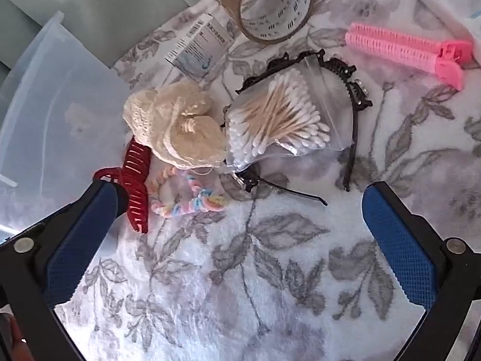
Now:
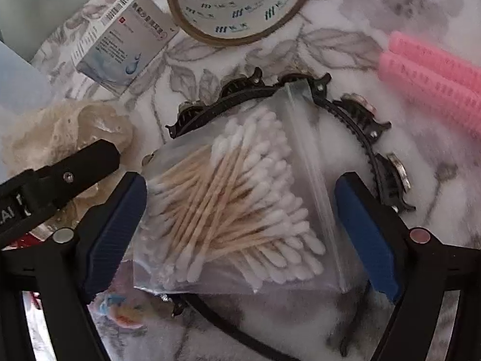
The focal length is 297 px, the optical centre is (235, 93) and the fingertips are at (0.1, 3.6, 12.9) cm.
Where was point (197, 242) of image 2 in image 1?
[262, 133]
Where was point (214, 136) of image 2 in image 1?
[267, 84]
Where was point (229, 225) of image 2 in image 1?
[278, 124]
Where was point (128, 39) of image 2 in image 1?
[205, 46]
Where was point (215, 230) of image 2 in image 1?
[272, 127]
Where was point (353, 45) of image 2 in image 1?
[336, 35]
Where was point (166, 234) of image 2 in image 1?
[246, 132]
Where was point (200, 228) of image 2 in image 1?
[264, 126]
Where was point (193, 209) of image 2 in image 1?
[260, 117]
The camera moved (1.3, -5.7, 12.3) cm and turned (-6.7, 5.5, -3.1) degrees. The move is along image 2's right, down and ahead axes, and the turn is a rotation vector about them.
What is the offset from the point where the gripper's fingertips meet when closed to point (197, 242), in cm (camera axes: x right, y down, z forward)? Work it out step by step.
In image 1: (262, 133)
Lens distortion: too large to triangulate
Depth by eye ~ 10.9 cm
Right of the camera ~ -1.6 cm
Down from the camera ~ 6.0 cm
Offset = (right, down, depth) - fingertips = (-1.6, 6.0, 10.9) - (0.1, 3.6, 12.9) = (-1.7, 2.4, -2.0) cm
Would the fingertips close on that exact spot? maybe
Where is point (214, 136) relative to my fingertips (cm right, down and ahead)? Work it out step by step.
In image 1: (267, 84)
Lens distortion: small
Corrected for the turn = (267, 84) rotated by (6.7, -5.5, 3.1) degrees = (240, 50)
Parallax in y = 50 - 136 = -86 px
Pixels from centre = 50 - 93 = -43 px
Depth = (focal length * move down - pixels from centre * move ahead) / parallax = (297 * (-5.7) - (-43) * 12.3) / (-86) = (-1692.9 - (-528.9)) / (-86) = -1164 / (-86) = 13.5 cm
Right of the camera = (x - centre x) * depth / focal length = (214 - 235) * 13.5 / 297 = -1.0 cm
Down from the camera = (y - centre y) * depth / focal length = (136 - 93) * 13.5 / 297 = 2.0 cm
Offset = (right, down, depth) - fingertips = (-1.0, 2.0, 13.5) - (0.1, 3.6, 12.9) = (-1.1, -1.6, 0.6) cm
Would the fingertips close on that exact spot? maybe
